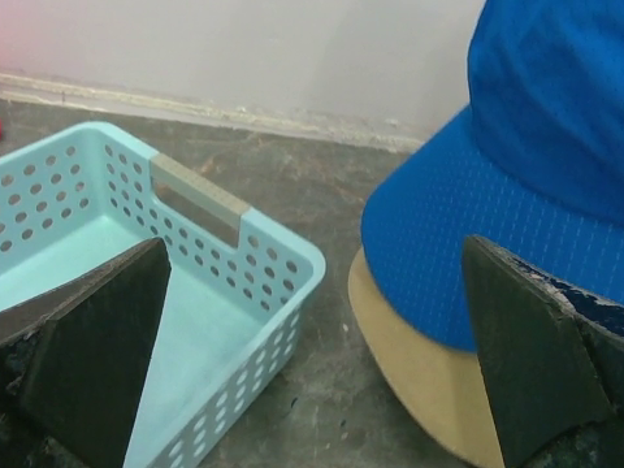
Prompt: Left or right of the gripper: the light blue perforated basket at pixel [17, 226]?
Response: Left

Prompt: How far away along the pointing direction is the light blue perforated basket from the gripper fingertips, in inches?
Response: Around 4.5 inches

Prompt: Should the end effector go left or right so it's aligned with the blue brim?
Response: Right

